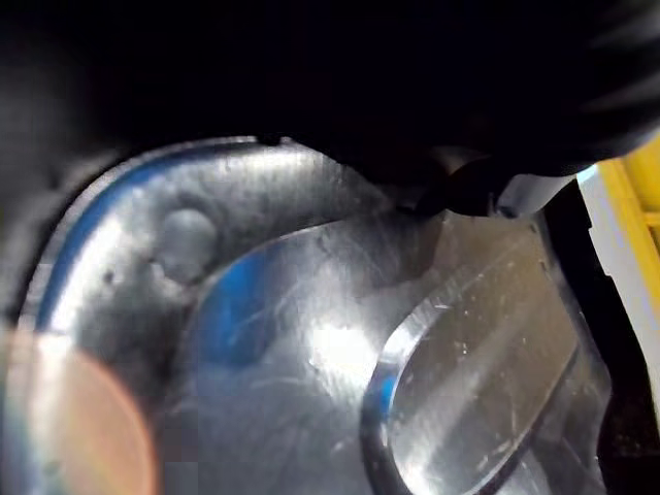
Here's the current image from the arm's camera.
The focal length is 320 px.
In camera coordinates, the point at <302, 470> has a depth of 7.1 centimetres.
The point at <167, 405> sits 6.2 centimetres from the camera.
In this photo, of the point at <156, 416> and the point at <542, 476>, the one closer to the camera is the point at <156, 416>.
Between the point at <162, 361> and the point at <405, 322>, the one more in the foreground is the point at <162, 361>.
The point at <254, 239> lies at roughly 7.6 centimetres from the camera.
